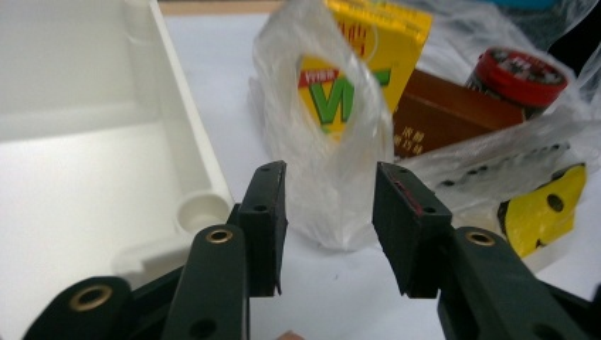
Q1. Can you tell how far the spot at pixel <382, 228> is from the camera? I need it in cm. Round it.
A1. 10 cm

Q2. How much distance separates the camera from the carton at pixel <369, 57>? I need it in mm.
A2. 170 mm

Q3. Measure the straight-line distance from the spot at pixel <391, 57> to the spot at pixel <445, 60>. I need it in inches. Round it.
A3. 8 in

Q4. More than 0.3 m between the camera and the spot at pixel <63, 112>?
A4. no

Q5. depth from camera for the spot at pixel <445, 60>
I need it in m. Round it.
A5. 0.33 m

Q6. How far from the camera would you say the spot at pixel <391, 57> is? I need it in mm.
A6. 166 mm

